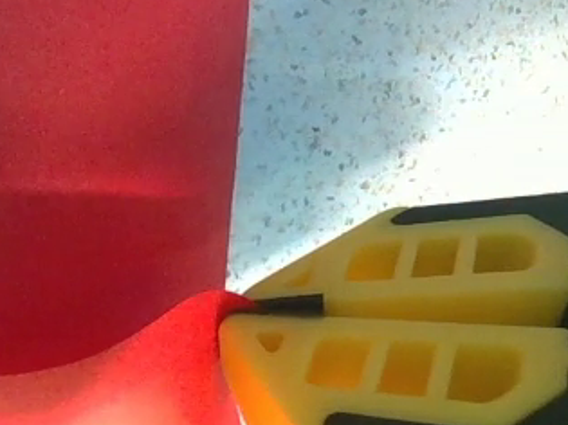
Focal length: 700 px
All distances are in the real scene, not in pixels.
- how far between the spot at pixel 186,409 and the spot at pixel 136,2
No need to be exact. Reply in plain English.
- Straight-line distance, the spot at pixel 186,409 to the spot at pixel 136,2: 8 centimetres.
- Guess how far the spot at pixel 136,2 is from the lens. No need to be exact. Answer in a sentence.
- The image puts the spot at pixel 136,2 at a depth of 13 centimetres.
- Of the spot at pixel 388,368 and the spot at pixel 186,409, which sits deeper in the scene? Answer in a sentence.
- Of the spot at pixel 388,368 and the spot at pixel 186,409, the one farther from the camera is the spot at pixel 186,409.
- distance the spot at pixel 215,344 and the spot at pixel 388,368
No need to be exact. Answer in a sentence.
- The spot at pixel 215,344 and the spot at pixel 388,368 are 4 centimetres apart.
